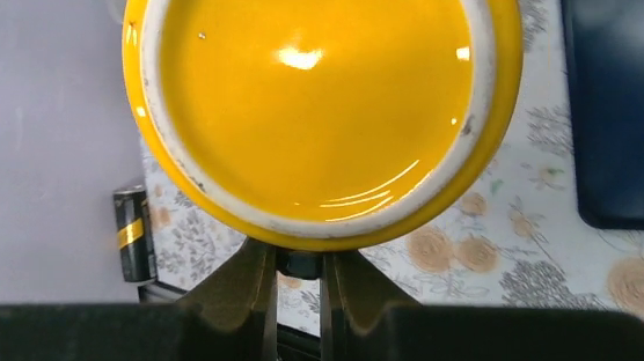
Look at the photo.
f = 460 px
<question>If the yellow mug at pixel (323,50) were pushed straight away from the can at pixel (130,199), which way would it move from the camera's view, right or left?
[a] left
[b] right</question>
<answer>b</answer>
<question>Which fits the blank to make this true, farther from or closer to: 'the can at pixel (130,199) is ___ the camera than the yellow mug at pixel (323,50)'?
[a] closer to
[b] farther from</question>
<answer>b</answer>
<question>If something moved straight from the lens to each object at the same pace, which trip, to the can at pixel (130,199) or the yellow mug at pixel (323,50), would be quicker?
[a] the yellow mug
[b] the can</question>
<answer>a</answer>
<question>For a viewer looking at a mirror reflection of this photo, which item sits on the left-hand side, the yellow mug at pixel (323,50) or the can at pixel (130,199)?
[a] the yellow mug
[b] the can</question>
<answer>a</answer>
